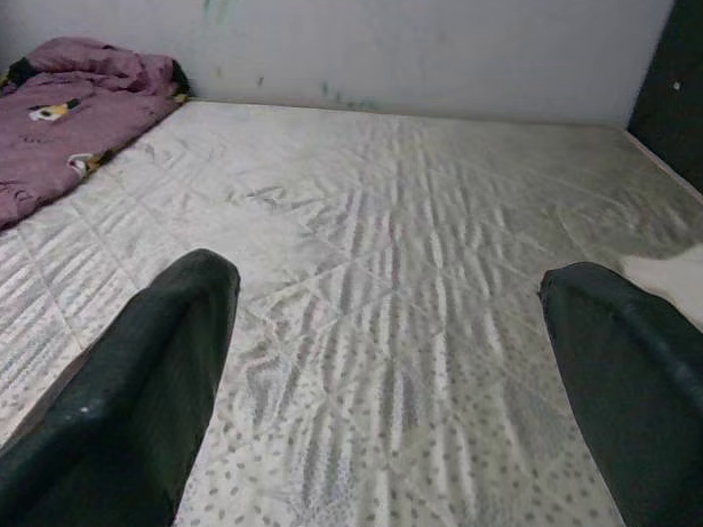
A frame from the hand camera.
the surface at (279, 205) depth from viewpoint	86.0 cm.
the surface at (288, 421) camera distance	49.4 cm.
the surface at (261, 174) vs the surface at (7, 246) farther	The surface at (261, 174).
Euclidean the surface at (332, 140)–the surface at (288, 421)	77.9 cm.
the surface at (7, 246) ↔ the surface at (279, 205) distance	43.6 cm.
